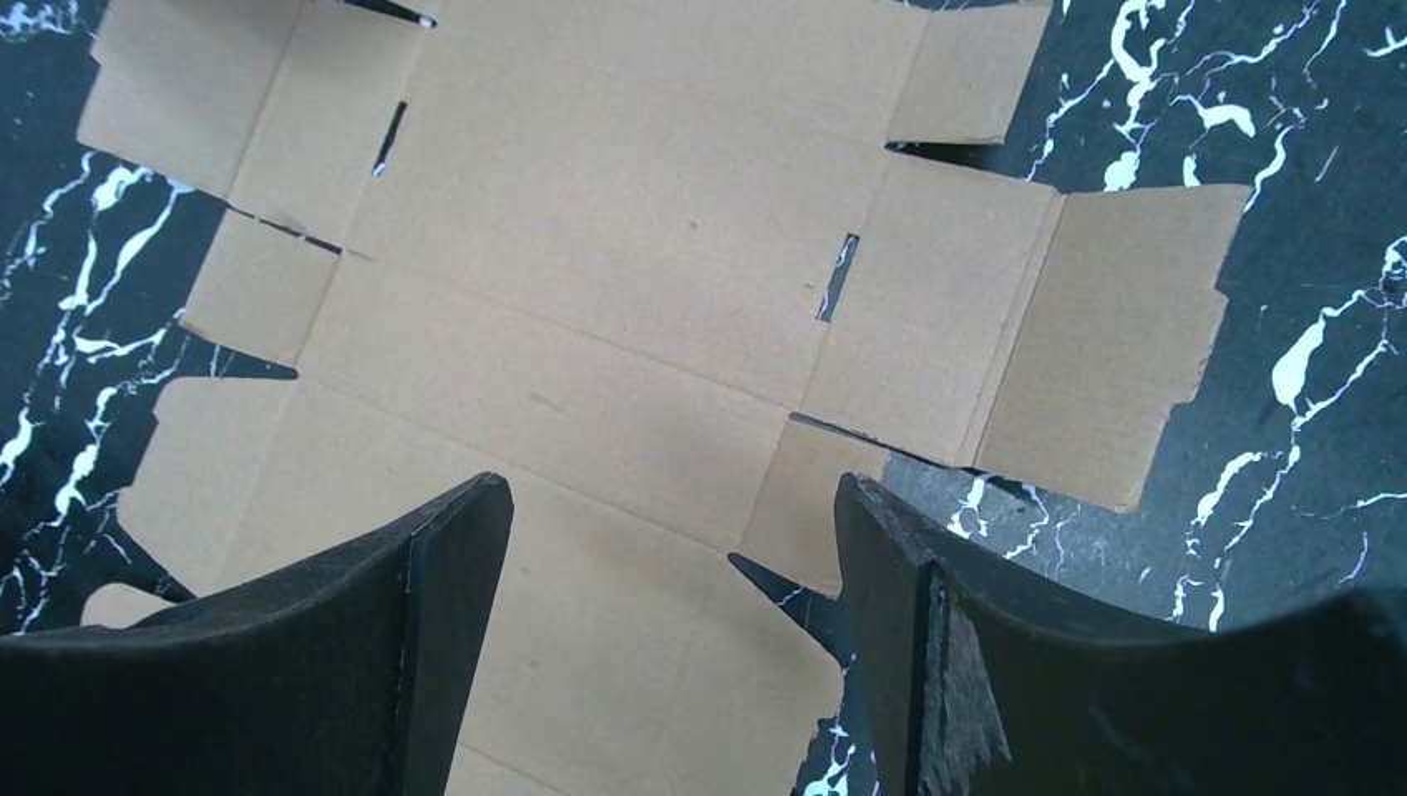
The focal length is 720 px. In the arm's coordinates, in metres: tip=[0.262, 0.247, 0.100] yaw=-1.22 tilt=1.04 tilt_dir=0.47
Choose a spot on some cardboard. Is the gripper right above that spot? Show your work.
Cardboard: pixel (555, 330)
Where the gripper would land: (731, 499)
Gap right in the picture ≈ -0.060 m
Gap up in the picture ≈ 0.058 m
Picture right, in the arm's axes = (cos(yaw), sin(yaw)) = (cos(-1.22), sin(-1.22)) = (0.344, -0.939)
Picture up, in the arm's axes = (-sin(yaw), cos(yaw)) = (0.939, 0.344)
Move = gap right * picture right + gap up * picture up = -0.060 * (0.344, -0.939) + 0.058 * (0.939, 0.344) = (0.034, 0.076) m
Goal = tip + move = (0.262, 0.247) + (0.034, 0.076) = (0.296, 0.323) m
Distance to move = sqrt(0.034^2 + 0.076^2) = 0.083 m
Lined up (within 0.02 m)? 0.083 >= 0.02, so no
